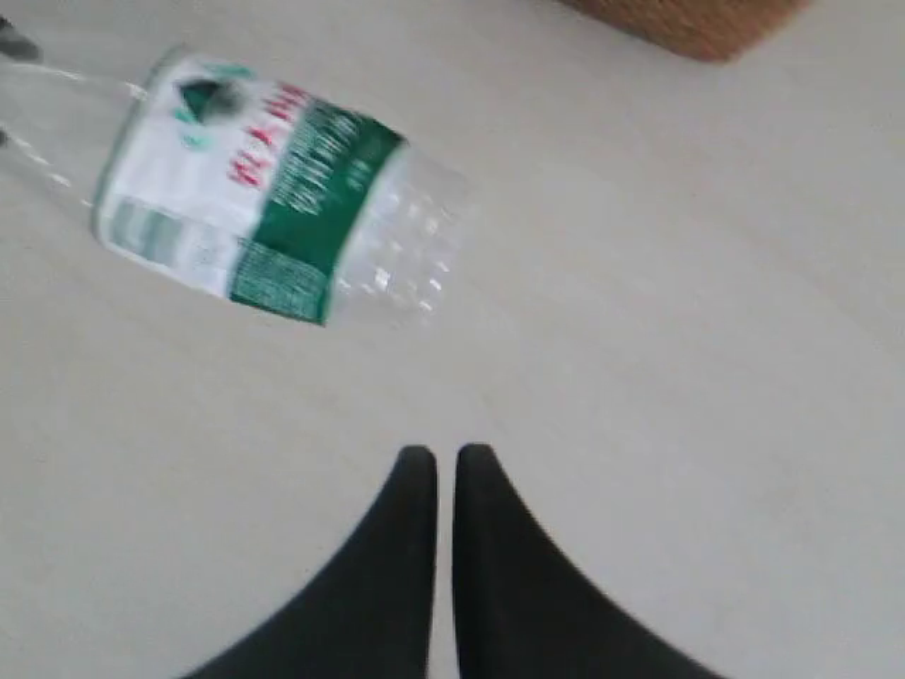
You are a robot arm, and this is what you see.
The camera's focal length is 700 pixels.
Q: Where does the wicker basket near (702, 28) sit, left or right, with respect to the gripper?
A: Right
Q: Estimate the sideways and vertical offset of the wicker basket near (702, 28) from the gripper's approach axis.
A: Right: 4.4 in, then up: 3.1 in
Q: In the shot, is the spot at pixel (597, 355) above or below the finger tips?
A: Above
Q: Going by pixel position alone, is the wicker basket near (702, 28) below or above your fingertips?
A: Above
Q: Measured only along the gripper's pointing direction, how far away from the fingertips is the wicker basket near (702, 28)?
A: Roughly 8.9 in
